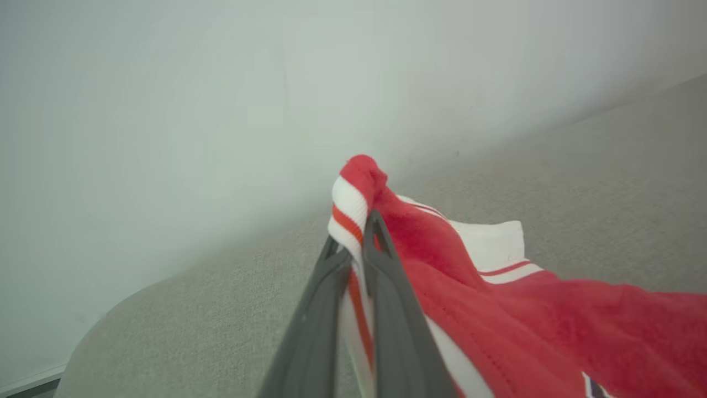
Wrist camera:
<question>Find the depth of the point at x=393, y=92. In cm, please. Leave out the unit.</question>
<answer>36</answer>
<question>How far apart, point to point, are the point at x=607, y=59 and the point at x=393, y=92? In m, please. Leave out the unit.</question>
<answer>0.38</answer>
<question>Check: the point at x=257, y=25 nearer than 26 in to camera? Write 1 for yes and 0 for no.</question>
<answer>1</answer>
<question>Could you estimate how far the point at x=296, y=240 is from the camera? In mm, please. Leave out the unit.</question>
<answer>287</answer>
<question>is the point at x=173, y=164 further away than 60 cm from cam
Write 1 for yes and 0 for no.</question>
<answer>0</answer>
